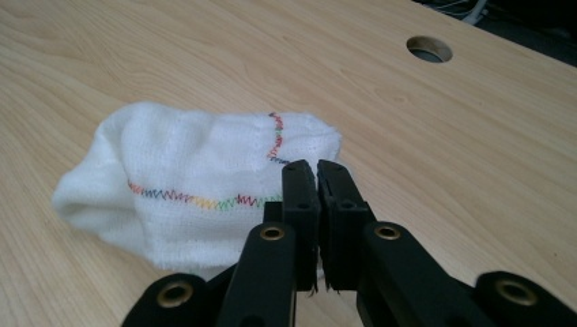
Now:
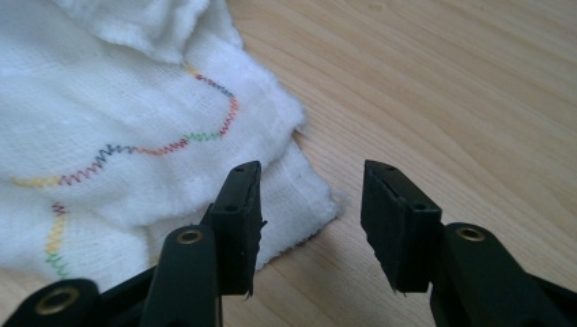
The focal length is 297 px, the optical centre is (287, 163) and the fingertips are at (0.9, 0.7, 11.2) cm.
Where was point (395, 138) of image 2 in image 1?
[412, 197]
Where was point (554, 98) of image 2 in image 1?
[536, 175]
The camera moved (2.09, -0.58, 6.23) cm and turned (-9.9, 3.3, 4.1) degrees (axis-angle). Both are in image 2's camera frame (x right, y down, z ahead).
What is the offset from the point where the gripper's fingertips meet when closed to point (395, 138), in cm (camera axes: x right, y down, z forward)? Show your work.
Match in image 1: (412, 197)
Lens distortion: small
Without the rotation = (412, 197) rotated by (9.9, -3.3, -4.1) degrees = (392, 137)
Shift in x = 392 - 395 = -3 px, too small to triangulate
Depth by eye ≈ 15.4 cm
Right of the camera = (x - centre x) * depth / focal length = (395 - 287) * 15.4 / 297 = 5.6 cm
Down from the camera = (y - centre y) * depth / focal length = (138 - 163) * 15.4 / 297 = -1.3 cm
Offset = (right, down, depth) - fingertips = (5.6, -1.3, 15.4) - (0.9, 0.7, 11.2) = (4.7, -2.0, 4.2) cm
If I closed now, would that point be between the fingertips? no
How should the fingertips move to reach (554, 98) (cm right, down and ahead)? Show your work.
Match in image 1: (536, 175)
Lens distortion: small
Without the rotation = (536, 175) rotated by (9.9, -3.3, -4.1) degrees = (510, 107)
Shift in x = 510 - 554 = -44 px
Pixels from centre = 510 - 287 = 223 px
Depth = (focal length * move right - pixels from centre * move ahead) / shift = (297 * 2.09 - 223 * 6.23) / (-44) = (620.73 - 1389.29) / (-44) = -768.56 / (-44) = 17.5 cm
Right of the camera ≈ 15.9 cm
Down from the camera ≈ -3.8 cm
Offset = (right, down, depth) - fingertips = (15.9, -3.8, 17.5) - (0.9, 0.7, 11.2) = (15.0, -4.5, 6.3) cm
If I closed now, would that point be between the fingertips? no
